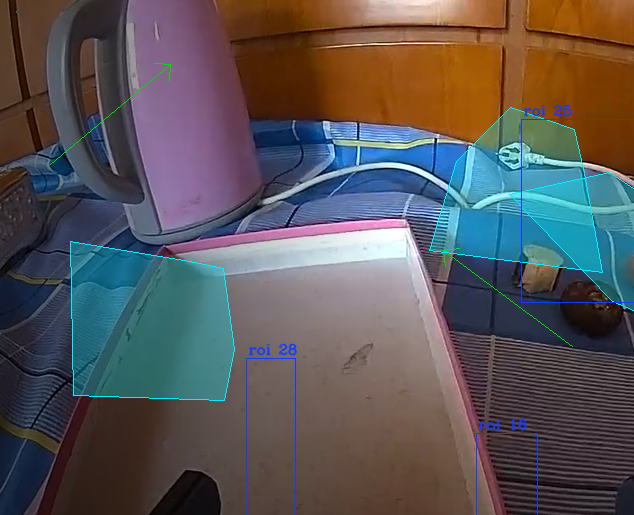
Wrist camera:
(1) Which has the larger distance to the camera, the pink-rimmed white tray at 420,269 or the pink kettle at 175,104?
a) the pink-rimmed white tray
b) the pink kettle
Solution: b
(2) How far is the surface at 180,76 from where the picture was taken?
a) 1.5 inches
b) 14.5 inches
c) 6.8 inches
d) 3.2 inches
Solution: b
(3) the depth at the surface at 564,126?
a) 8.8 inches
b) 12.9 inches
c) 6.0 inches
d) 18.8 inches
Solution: d
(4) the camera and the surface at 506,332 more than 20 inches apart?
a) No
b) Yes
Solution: a
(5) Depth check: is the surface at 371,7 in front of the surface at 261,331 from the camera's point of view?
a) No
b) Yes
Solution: a
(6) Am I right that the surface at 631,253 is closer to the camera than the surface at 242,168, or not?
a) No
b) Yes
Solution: b
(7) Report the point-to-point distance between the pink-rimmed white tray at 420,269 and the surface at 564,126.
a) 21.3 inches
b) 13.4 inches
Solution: b
